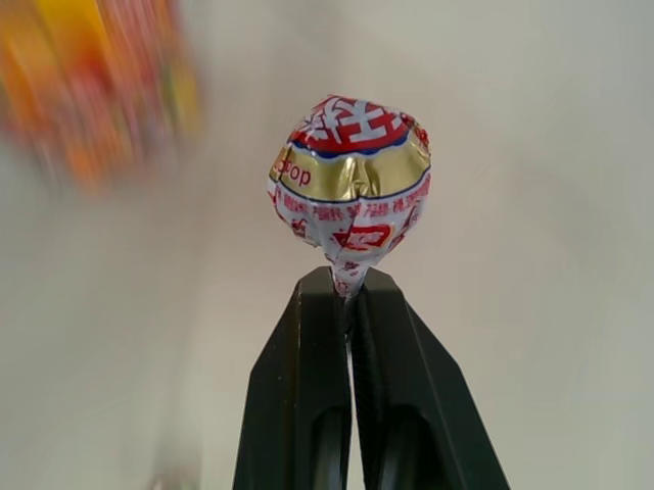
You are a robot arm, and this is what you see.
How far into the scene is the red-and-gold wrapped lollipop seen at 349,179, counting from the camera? 7.1 centimeters
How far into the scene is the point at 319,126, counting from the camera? 7.7 centimeters
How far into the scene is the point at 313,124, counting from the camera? 7.8 centimeters
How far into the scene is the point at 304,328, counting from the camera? 7.1 centimeters
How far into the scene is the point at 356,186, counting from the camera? 7.1 centimeters
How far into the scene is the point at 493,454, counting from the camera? 5.7 centimeters
